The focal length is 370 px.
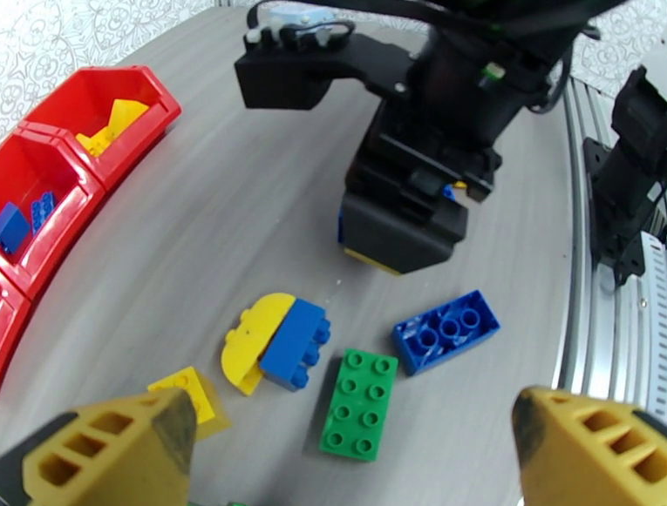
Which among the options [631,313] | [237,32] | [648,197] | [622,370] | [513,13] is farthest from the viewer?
[237,32]

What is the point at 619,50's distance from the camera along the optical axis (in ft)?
1.24

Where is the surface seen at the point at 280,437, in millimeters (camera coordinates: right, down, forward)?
(-33, 111, 196)

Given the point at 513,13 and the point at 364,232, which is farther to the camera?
the point at 364,232

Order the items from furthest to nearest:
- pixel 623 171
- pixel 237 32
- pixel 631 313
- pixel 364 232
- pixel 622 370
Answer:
pixel 237 32 > pixel 623 171 > pixel 631 313 > pixel 622 370 > pixel 364 232

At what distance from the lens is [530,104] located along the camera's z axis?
0.432 feet

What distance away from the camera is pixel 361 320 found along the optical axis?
9.42 inches

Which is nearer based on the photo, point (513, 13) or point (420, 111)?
point (513, 13)

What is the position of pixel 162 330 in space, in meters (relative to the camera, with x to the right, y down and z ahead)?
(-0.120, 0.055, 0.231)

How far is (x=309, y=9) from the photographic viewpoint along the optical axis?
0.46 m

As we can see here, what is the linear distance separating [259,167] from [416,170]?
0.20 meters

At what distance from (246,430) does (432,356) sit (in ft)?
0.41

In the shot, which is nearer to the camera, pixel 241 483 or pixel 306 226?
pixel 241 483

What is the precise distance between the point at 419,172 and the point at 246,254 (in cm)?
15.9

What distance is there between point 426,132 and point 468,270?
0.14 meters

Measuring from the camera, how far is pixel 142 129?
0.30m

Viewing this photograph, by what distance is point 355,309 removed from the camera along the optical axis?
244 millimetres

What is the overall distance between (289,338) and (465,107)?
14.8 centimetres

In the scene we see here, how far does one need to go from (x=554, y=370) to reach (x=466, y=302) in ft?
0.29

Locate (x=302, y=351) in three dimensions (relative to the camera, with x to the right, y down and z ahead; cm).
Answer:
(-1.7, 5.4, 19.5)

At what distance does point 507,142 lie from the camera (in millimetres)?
349

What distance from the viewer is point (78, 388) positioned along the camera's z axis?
20.0cm

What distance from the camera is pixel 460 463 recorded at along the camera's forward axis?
0.606 feet
